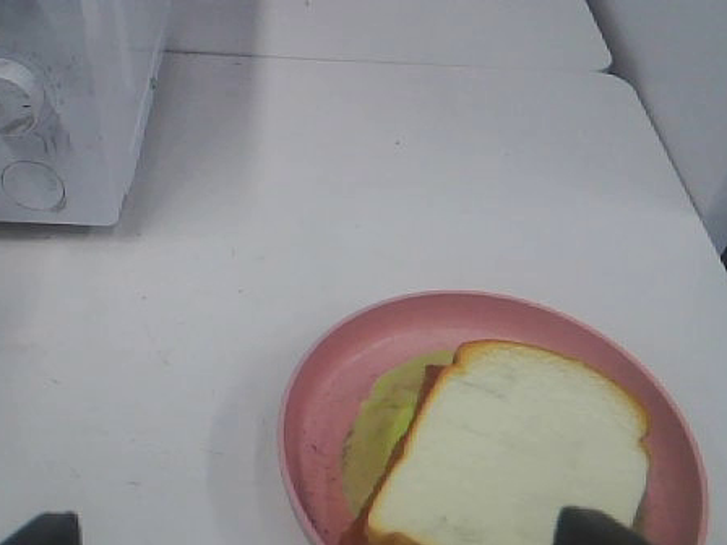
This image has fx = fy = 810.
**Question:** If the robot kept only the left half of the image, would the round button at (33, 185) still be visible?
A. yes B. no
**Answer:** A

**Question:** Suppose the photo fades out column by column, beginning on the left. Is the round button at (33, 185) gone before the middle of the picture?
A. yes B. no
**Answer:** A

